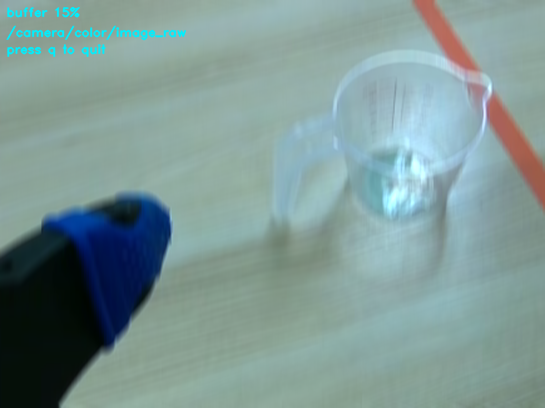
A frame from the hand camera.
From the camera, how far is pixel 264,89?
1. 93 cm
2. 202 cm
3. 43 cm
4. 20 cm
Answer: 3
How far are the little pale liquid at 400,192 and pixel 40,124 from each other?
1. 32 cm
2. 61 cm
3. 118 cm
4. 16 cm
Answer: 1
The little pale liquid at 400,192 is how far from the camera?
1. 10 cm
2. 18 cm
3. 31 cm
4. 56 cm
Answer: 3
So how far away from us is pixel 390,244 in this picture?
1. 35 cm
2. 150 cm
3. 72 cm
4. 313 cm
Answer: 1
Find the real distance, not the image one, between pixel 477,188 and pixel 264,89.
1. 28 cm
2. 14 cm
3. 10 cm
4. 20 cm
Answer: 4
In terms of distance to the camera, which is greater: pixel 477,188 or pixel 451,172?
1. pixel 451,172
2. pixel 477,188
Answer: 2
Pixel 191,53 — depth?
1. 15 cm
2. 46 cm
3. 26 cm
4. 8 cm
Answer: 2
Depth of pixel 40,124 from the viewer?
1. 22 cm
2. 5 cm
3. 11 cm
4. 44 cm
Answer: 4
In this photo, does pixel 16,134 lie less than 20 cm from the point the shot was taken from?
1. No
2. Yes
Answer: 1
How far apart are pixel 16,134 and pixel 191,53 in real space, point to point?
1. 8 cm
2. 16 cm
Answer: 2
